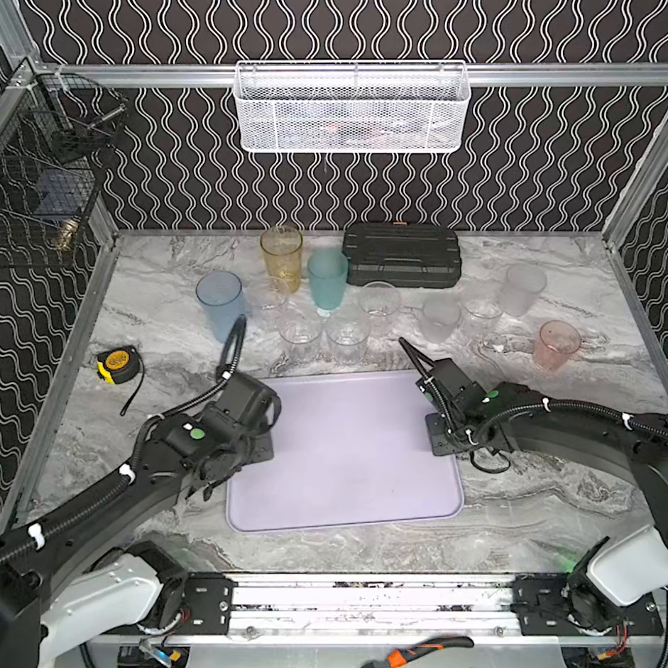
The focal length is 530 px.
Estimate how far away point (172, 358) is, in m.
1.019
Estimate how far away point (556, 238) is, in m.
1.235
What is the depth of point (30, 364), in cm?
97.3
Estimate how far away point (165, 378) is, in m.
0.997
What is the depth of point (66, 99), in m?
0.995
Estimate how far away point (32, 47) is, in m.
0.911
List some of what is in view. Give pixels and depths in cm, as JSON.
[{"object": "black wire basket", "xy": [27, 187], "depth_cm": 95.2}, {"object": "yellow black tape measure", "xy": [116, 364], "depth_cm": 97.5}, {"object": "white wire basket", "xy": [334, 107], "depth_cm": 61.5}]
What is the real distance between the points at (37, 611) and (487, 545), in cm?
63.7
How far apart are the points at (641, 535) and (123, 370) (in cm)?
82.2
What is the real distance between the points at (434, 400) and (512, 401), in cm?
12.3
